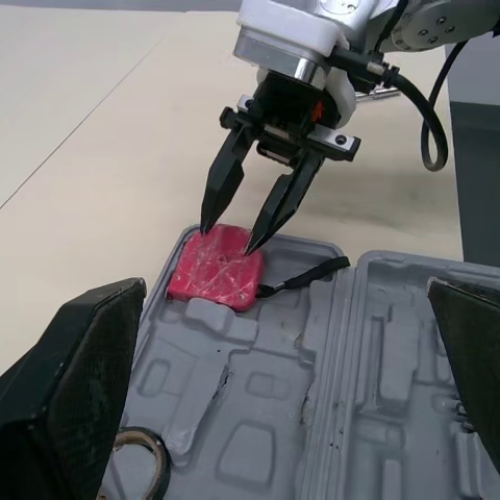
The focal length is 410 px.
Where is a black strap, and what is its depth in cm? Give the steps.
Pixel: (330, 266)
Edge pixels: (257, 295), (347, 261)
Apparent span = sqrt((347 - 257)^2 + (295 - 261)^2) = 96 px
Actual span: about 6.4 cm
Distance = focal length * actual span / apparent span = 410 * 6.4 / 96 = 27.3 cm
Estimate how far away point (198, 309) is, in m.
0.26
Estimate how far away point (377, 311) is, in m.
0.26
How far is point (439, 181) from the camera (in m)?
0.35
